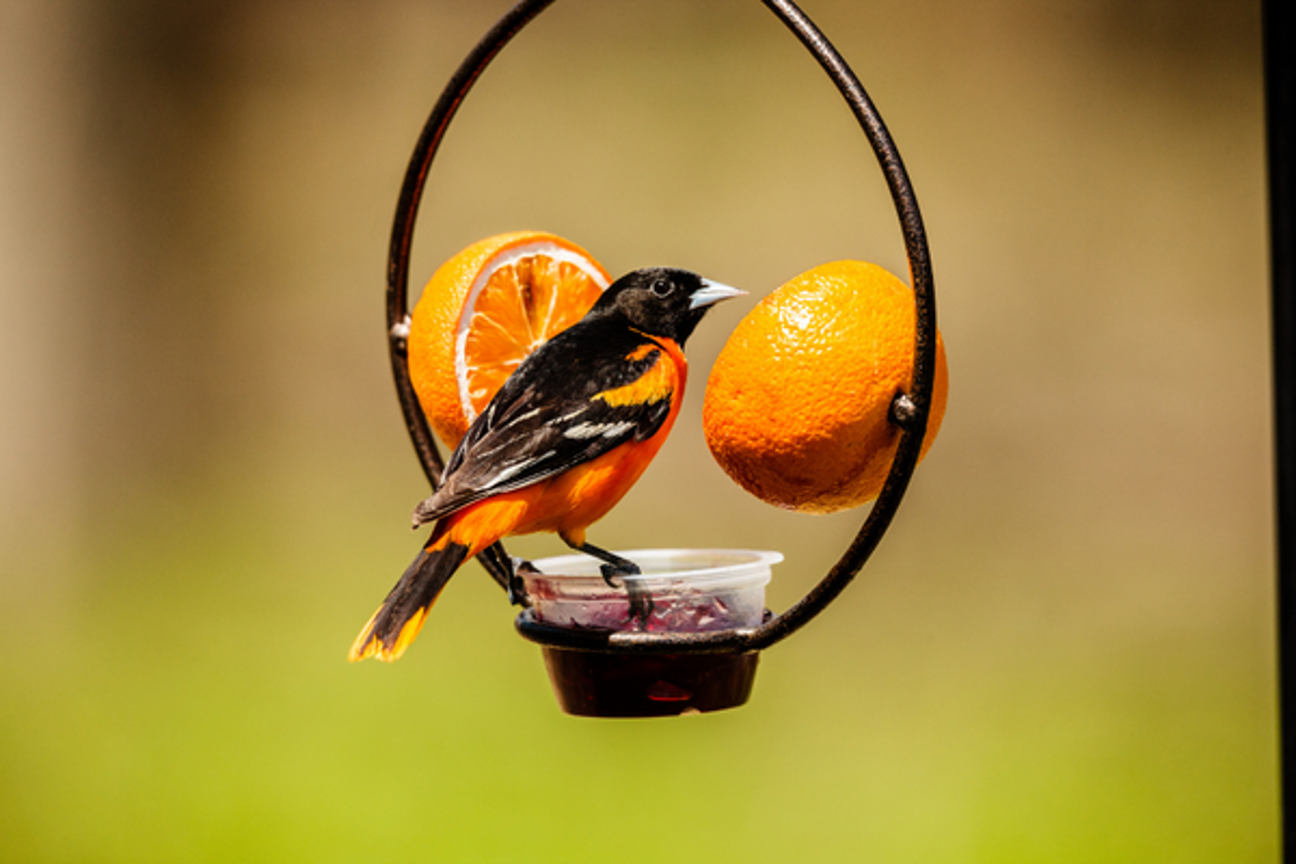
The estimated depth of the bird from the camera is 0.450 m.
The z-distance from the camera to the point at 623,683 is 0.480 m.
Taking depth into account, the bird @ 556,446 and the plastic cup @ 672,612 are 0.065 m apart.
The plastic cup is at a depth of 0.470 m.
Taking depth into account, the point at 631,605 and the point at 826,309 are 0.108 m apart.
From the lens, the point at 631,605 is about 0.469 m away.
